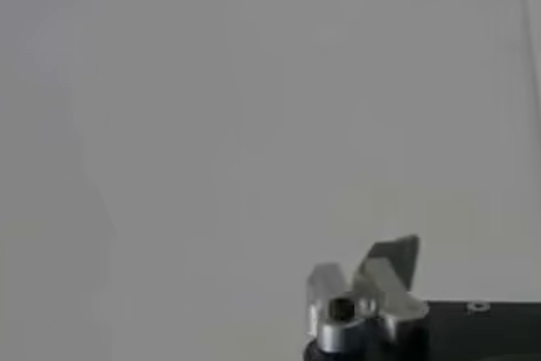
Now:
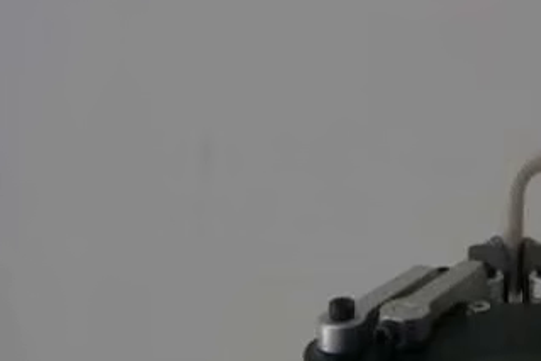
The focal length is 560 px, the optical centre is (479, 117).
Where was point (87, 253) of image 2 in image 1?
out of view
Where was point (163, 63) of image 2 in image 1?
out of view
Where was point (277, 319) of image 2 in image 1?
out of view
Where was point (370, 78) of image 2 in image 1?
[62, 46]
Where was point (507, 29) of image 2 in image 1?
out of view
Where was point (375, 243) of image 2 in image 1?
[80, 197]
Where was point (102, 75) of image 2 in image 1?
out of view
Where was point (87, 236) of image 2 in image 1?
out of view
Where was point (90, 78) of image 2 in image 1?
out of view
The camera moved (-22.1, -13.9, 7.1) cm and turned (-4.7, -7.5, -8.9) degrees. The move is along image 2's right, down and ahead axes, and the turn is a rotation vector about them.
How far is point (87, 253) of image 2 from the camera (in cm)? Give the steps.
In image 1: out of view, so can't triangulate
Estimated depth ≈ 50.8 cm
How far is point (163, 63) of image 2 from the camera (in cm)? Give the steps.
In image 1: out of view, so can't triangulate
Estimated depth ≈ 51.6 cm
